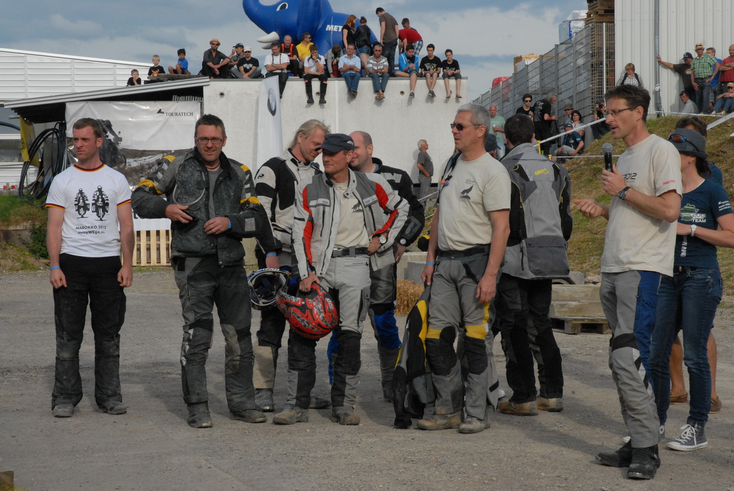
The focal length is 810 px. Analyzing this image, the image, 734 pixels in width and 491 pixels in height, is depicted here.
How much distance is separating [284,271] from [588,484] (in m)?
2.79

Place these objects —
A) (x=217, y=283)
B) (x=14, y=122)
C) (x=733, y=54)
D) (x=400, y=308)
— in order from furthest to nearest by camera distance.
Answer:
(x=14, y=122), (x=733, y=54), (x=400, y=308), (x=217, y=283)

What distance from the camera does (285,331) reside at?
10266mm

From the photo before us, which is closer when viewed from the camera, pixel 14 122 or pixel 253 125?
pixel 253 125

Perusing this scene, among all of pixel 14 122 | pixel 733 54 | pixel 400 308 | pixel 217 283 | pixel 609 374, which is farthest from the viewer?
pixel 14 122

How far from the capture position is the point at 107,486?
4.20 meters

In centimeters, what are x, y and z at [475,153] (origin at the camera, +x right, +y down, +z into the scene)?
(72, -61, 542)

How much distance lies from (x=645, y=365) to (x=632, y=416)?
287 mm

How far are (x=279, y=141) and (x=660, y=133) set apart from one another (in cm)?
884

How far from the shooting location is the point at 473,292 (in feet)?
17.5

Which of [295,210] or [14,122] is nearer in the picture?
[295,210]

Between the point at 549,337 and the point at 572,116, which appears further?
the point at 572,116

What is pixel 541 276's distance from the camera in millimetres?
5801

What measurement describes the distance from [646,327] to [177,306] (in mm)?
9352

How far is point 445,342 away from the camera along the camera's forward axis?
17.7 feet

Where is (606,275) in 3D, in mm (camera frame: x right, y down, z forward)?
(1341, 166, 4562)

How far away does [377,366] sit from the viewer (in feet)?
26.2

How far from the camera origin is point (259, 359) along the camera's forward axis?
6.17 m

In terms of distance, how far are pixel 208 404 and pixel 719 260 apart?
989cm

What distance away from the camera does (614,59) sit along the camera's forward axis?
21.2 m

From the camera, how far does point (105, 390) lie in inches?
239

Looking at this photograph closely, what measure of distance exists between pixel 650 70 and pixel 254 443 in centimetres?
1848

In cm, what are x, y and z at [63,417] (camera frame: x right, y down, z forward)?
(-219, 125, 588)
